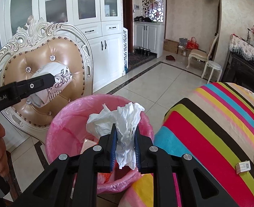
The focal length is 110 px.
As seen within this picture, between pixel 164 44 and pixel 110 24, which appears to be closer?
pixel 110 24

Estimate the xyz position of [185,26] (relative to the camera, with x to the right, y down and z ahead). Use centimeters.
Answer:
(199.1, -254.6, 268.9)

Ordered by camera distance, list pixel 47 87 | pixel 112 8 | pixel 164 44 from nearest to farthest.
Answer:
1. pixel 47 87
2. pixel 112 8
3. pixel 164 44

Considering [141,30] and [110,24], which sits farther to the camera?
[141,30]

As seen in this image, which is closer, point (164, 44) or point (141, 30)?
point (141, 30)

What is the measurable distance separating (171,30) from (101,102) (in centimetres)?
414.9

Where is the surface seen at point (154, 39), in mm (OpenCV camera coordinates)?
(735, -1688, 2531)

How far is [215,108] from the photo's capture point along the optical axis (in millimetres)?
312

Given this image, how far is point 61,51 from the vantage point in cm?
39.5

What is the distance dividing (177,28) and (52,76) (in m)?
4.204

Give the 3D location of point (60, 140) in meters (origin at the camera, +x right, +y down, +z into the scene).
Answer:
(-0.172, 0.097, 0.240)

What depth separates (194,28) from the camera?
2.520 m

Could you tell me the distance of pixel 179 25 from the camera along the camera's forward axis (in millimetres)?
2807

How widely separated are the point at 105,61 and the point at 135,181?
1.587 m

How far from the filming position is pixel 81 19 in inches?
36.17

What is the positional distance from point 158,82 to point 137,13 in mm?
2287

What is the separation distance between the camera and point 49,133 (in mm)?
203

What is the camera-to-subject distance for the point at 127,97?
1.560 m

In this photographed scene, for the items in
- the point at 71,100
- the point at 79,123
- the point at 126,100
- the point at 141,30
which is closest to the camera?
the point at 126,100

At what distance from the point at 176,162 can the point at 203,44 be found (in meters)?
4.069

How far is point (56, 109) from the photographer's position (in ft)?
1.497

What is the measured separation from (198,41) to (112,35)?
3.089 meters

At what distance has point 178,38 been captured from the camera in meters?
3.113
